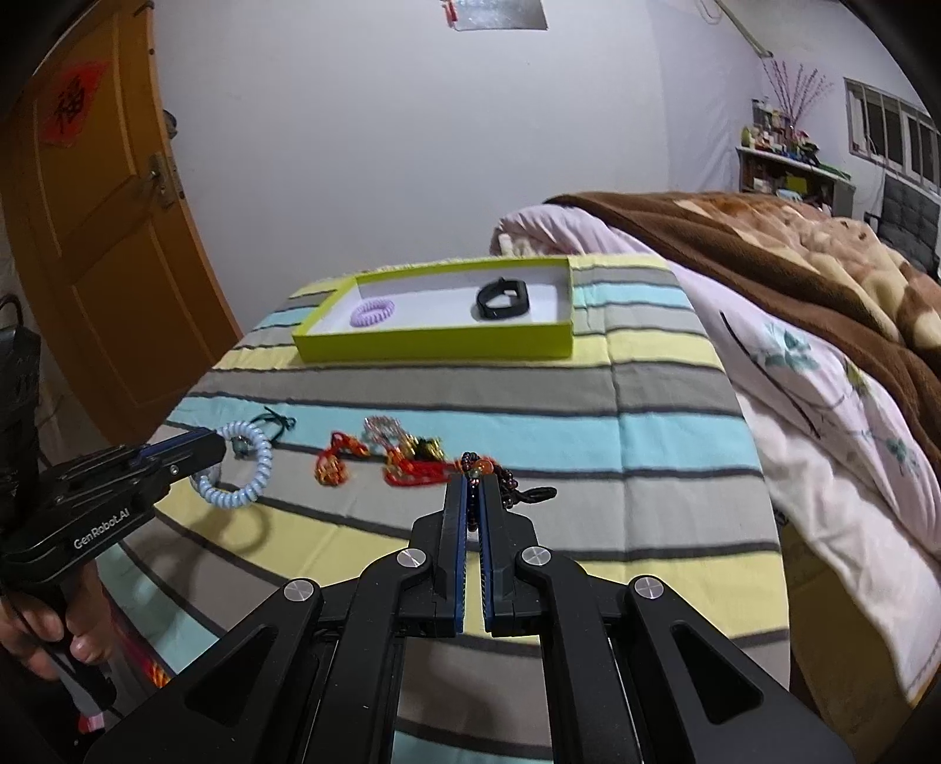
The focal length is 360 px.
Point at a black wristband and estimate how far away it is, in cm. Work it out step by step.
Pixel: (514, 287)
Edge pixels: (476, 303), (528, 293)
Span in pixels = √((528 − 476)² + (303 − 293)²) = 53 px
Physical span ≈ 5.6 cm
Depth = focal length × physical span / span in pixels = 360 × 5.6 / 53 = 38.0 cm
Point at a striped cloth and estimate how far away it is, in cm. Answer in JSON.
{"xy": [638, 434], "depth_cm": 21.6}
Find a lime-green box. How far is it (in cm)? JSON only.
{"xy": [459, 329], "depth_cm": 29.3}
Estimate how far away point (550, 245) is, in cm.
66.0
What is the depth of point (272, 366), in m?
0.379
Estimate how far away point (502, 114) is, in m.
1.094
